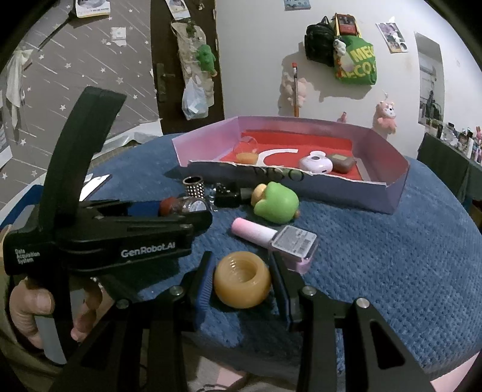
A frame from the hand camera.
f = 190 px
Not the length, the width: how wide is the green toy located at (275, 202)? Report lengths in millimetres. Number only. 51
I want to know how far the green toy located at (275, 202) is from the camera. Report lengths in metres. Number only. 0.168
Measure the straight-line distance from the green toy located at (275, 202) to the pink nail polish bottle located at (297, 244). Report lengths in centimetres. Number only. 5.0
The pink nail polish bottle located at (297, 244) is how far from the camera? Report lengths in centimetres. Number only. 13.2
